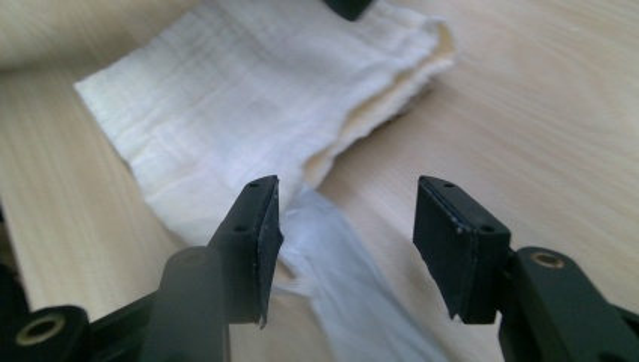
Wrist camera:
Q: Estimate how far from the lens the cloth at 249,106 is.
a: 9.4 cm b: 15.8 cm
A: b
Q: distance from camera to the spot at pixel 635,133?
a: 29.0 cm b: 13.4 cm
A: b
Q: For this image, determine the depth of the spot at pixel 412,157.
a: 10.1 cm b: 14.3 cm
A: b
Q: From where this photo was taken, how far away is the spot at pixel 377,216?
a: 3.5 cm b: 13.3 cm c: 6.9 cm
A: b
Q: Tell me the distance from the viewpoint to the spot at pixel 473,222.
a: 7.0 cm b: 3.3 cm c: 1.5 cm
A: a
Q: What's the depth of the spot at pixel 39,275 in this frame?
a: 6.3 cm b: 14.4 cm c: 9.5 cm d: 4.1 cm
A: b
Q: In three-dimensional space, how far apart are the spot at pixel 377,216 and the spot at pixel 207,131?
a: 8.9 cm b: 12.6 cm
A: a
